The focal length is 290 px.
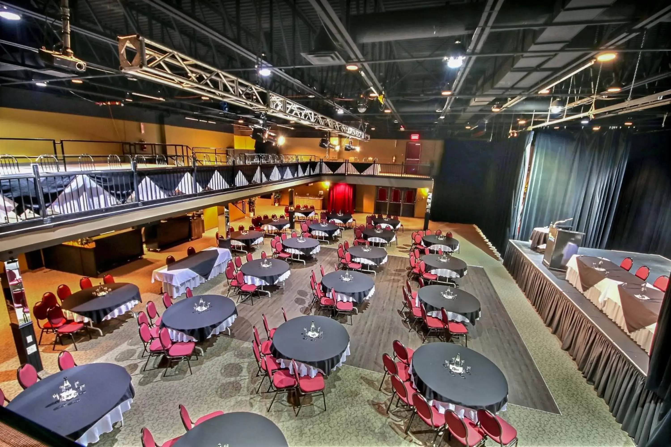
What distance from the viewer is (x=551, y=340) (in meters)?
7.88

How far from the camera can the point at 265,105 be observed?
9.27m

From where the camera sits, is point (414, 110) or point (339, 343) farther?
point (414, 110)

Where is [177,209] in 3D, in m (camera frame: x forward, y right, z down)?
(8.65, -4.73, -0.41)

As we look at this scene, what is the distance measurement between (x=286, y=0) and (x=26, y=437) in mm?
6743

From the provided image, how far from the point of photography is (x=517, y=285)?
1141 cm

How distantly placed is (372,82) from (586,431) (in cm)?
849

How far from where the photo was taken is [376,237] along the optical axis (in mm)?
14250

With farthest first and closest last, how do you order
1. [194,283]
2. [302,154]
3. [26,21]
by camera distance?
[302,154]
[194,283]
[26,21]

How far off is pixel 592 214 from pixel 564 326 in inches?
296

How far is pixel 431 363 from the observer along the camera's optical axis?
5.36 meters

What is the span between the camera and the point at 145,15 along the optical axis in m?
6.36

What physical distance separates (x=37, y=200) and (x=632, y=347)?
12.1 meters

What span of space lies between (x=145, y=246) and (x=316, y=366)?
505 inches

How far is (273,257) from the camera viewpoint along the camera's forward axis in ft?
40.8

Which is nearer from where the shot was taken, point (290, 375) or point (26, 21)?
point (290, 375)

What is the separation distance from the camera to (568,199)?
41.1 ft

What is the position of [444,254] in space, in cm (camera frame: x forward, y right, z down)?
(1240, 471, 132)

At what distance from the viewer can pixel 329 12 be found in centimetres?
361

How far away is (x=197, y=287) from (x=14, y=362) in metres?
4.49

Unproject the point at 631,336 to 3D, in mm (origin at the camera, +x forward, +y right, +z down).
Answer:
(6055, 6216, 2368)

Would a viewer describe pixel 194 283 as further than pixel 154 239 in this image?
No

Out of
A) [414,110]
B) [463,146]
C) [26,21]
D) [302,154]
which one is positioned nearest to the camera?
[26,21]
